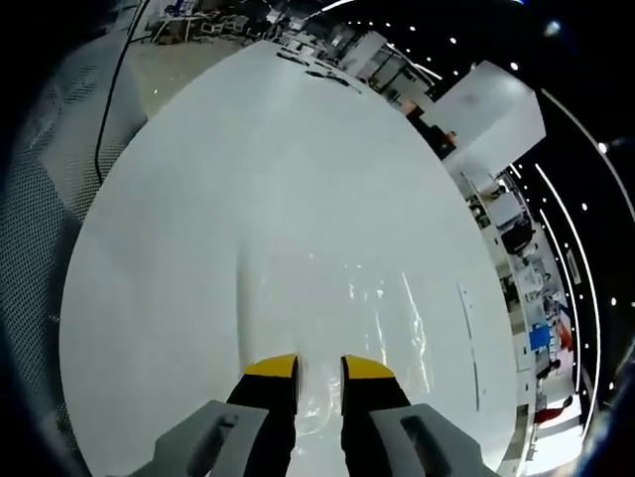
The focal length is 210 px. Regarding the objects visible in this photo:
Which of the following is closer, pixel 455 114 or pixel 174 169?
pixel 174 169

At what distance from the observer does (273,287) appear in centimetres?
16.9

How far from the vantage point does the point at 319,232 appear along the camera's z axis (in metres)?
0.224

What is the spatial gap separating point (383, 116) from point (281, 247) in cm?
88.5

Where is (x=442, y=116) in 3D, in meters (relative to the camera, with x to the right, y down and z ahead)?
(1.739, -1.934, 2.095)

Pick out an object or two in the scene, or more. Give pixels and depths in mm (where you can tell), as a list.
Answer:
- cable (111, 89)
- table (248, 149): 226 mm
- bag (342, 298): 201 mm

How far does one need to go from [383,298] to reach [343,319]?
6.6cm

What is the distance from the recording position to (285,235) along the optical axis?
0.653 ft

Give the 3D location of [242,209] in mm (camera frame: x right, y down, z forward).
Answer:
(-72, -42, 186)

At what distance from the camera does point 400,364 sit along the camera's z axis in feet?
0.657

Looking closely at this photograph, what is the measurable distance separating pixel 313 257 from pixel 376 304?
8.8cm

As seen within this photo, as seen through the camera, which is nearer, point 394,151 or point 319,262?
point 319,262

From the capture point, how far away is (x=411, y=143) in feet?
2.476

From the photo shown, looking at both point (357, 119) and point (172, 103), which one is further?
point (357, 119)

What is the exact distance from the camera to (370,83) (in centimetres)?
438.0

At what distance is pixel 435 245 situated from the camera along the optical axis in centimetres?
37.7

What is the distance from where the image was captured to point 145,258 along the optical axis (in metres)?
0.119

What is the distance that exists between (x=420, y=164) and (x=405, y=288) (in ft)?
1.894
